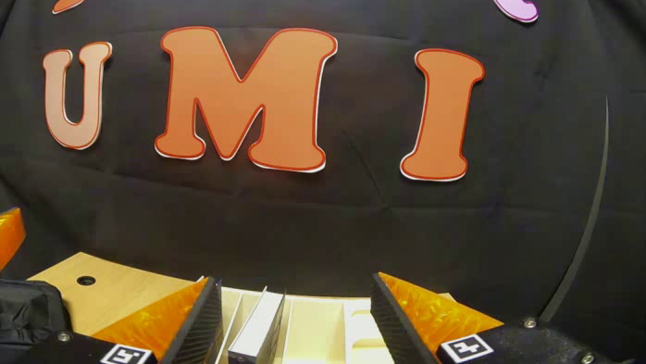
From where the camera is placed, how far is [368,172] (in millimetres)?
585

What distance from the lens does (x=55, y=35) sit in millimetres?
463

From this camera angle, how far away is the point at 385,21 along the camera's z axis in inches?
19.38

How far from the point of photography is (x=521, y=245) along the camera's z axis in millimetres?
680

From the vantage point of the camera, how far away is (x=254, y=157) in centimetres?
56.8

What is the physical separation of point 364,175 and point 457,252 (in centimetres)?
34.8

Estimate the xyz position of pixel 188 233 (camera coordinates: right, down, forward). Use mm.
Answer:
(-312, 144, 638)

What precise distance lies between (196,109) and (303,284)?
516 millimetres

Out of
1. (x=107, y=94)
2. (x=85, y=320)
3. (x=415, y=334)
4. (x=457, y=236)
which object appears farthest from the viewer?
(x=457, y=236)

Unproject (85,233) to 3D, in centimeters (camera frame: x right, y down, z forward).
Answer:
(-67.7, 19.2, 64.8)

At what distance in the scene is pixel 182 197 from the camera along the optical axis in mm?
605

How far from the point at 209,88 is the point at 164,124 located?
0.453ft

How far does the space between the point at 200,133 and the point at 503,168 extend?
2.220ft

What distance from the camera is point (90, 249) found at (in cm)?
66.7

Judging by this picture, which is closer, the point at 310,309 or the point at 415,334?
the point at 415,334

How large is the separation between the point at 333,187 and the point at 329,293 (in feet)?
1.050

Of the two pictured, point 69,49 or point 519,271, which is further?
point 519,271

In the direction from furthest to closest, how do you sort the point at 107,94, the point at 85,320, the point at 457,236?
1. the point at 457,236
2. the point at 107,94
3. the point at 85,320

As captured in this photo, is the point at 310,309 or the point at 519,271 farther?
the point at 519,271

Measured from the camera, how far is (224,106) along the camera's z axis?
0.531m

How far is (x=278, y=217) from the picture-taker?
2.033 ft

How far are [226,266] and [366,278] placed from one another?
34.1cm

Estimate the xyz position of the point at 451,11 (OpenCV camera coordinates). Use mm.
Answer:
(289, -394, 488)
